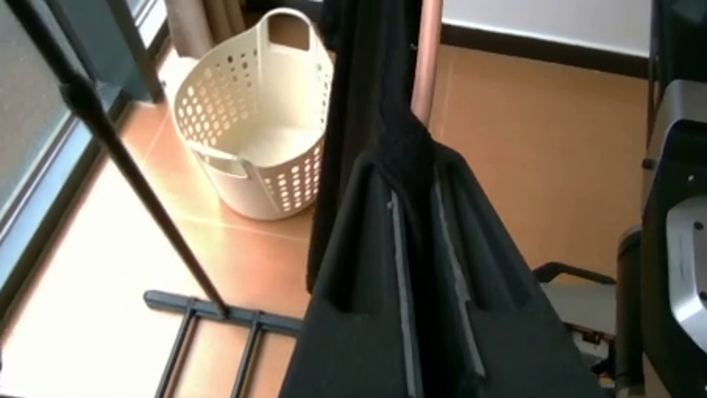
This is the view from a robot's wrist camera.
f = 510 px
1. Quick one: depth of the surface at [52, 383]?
Approximately 1162 millimetres
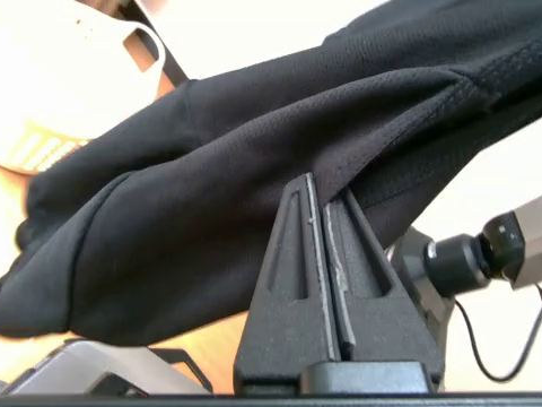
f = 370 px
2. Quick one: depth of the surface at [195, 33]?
Approximately 1366 millimetres
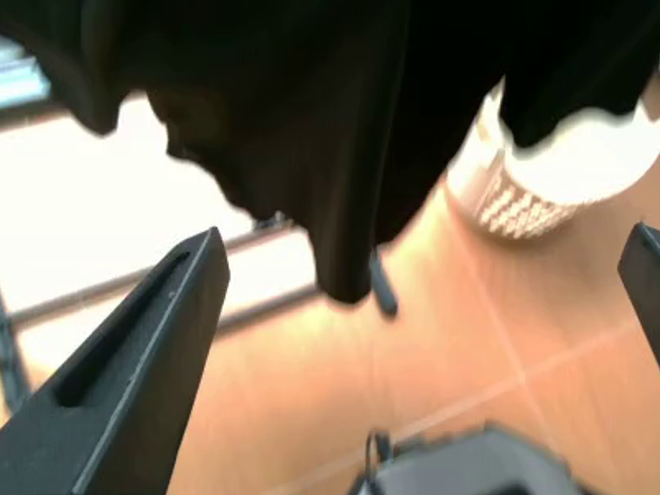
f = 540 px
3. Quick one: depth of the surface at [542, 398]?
Approximately 1153 millimetres
